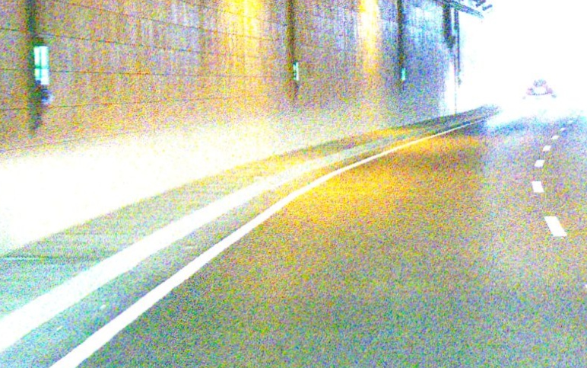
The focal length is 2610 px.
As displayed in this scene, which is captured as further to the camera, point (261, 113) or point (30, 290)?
point (261, 113)

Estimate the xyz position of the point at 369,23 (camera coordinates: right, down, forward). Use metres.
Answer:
(1.64, -3.47, 56.56)

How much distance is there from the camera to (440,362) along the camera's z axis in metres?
13.7

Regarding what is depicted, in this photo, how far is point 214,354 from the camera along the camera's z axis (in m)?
14.0

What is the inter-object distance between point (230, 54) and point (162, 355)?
20.7 metres

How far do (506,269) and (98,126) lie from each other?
469cm

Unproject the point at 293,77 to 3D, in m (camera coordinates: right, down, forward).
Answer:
(0.00, -1.73, 42.65)

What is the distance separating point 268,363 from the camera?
1359cm

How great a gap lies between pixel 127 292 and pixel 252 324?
2461 mm

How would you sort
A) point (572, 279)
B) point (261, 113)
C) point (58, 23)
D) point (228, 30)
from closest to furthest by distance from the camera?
point (572, 279)
point (58, 23)
point (228, 30)
point (261, 113)

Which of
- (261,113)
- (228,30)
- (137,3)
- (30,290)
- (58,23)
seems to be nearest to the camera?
(30,290)

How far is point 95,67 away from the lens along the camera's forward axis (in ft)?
76.6

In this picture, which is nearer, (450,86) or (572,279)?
(572,279)

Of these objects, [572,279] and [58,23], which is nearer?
[572,279]

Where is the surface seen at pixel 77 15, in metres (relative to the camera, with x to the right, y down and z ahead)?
(-1.82, -1.41, 22.14)

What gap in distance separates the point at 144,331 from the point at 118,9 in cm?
997

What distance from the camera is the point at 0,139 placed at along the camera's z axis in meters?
18.4

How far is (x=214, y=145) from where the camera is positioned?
32.5m

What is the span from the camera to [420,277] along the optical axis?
1937 cm

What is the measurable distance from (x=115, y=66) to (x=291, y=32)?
1794 cm

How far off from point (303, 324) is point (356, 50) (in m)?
38.1

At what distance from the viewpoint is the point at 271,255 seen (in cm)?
2132

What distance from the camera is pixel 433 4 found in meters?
73.9
